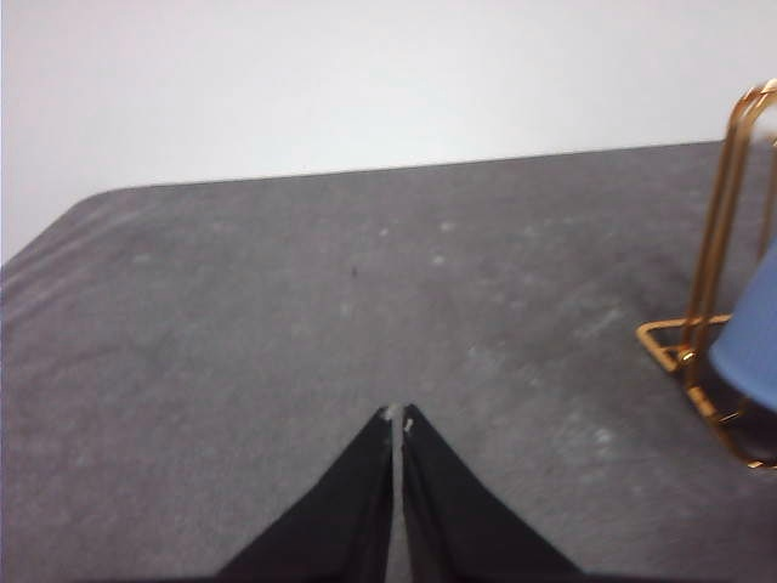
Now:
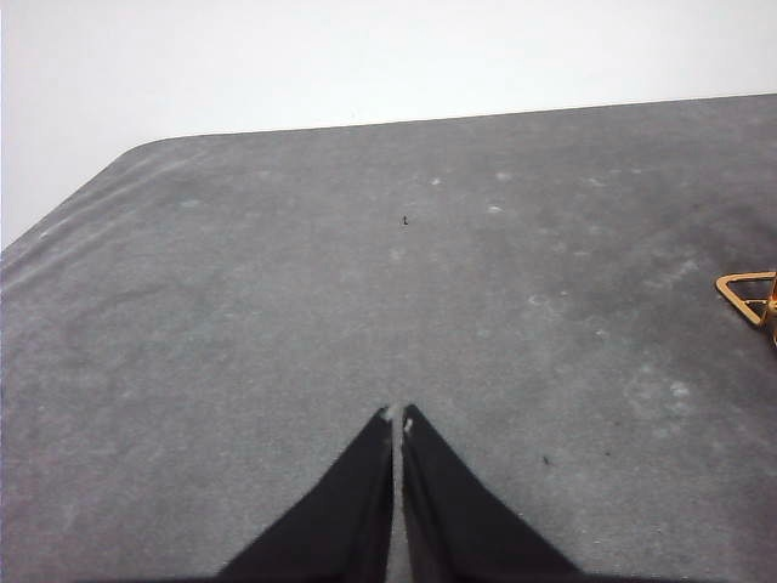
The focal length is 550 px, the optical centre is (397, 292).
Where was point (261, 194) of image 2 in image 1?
[214, 247]
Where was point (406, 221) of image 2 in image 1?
[355, 273]
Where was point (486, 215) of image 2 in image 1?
[431, 266]
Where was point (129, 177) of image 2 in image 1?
[79, 230]
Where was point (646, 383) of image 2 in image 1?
[574, 431]
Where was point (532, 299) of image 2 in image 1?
[472, 350]
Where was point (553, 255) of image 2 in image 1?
[492, 306]
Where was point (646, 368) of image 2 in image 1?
[574, 416]
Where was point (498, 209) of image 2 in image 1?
[442, 260]
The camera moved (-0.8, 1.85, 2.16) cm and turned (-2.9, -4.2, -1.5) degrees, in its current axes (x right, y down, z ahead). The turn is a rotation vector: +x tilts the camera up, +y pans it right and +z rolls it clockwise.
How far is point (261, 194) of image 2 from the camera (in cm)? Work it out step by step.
Same point in image 1: (214, 247)
Lens distortion: small
Corrected for the turn = (214, 247) rotated by (2.9, 4.2, 1.5) degrees = (258, 216)
Shift in y = 216 - 194 = 22 px
Pixels from centre = 216 - 292 = -76 px
Depth = (focal length * move down - pixels from centre * move ahead) / shift = (550 * 1.85 - (-76) * 2.16) / 22 = (1017.5 - (-164.16)) / 22 = 1181.66 / 22 = 53.7 cm
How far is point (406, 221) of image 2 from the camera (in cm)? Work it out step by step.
Same point in image 1: (355, 273)
Lens distortion: small
Corrected for the turn = (355, 273) rotated by (2.9, 4.2, 1.5) degrees = (396, 245)
Shift in y = 245 - 221 = 24 px
Pixels from centre = 245 - 292 = -47 px
Depth = (focal length * move down - pixels from centre * move ahead) / shift = (550 * 1.85 - (-47) * 2.16) / 24 = (1017.5 - (-101.52)) / 24 = 1119.02 / 24 = 46.6 cm
